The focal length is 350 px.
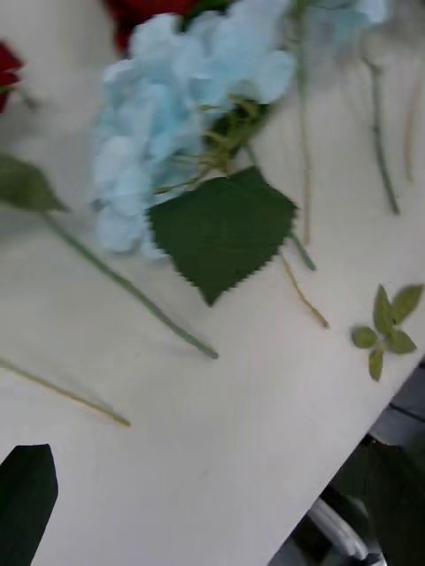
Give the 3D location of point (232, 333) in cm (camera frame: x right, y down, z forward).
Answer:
(2.0, 4.7, 32.3)

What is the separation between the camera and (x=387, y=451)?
94 mm

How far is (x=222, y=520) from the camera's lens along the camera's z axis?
335 mm

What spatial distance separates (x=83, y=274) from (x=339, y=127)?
0.310 m

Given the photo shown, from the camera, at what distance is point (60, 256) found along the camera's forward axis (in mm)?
241

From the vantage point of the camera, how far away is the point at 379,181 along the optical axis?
0.419 m

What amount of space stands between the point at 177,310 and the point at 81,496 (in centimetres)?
15.9

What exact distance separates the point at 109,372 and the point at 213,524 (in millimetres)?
194

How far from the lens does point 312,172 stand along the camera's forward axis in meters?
0.359

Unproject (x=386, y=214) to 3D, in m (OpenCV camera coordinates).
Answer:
(0.220, -0.086, 0.431)

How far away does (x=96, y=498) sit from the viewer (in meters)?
0.268

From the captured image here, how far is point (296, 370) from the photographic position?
1.214 feet

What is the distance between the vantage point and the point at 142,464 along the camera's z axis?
0.937ft

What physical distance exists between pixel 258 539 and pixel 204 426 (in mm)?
160

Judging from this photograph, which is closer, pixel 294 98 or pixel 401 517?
pixel 401 517

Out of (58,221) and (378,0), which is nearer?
(58,221)

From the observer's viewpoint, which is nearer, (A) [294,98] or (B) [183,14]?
(B) [183,14]

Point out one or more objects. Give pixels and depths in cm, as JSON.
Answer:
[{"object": "blue flower", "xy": [169, 125], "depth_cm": 20.1}]
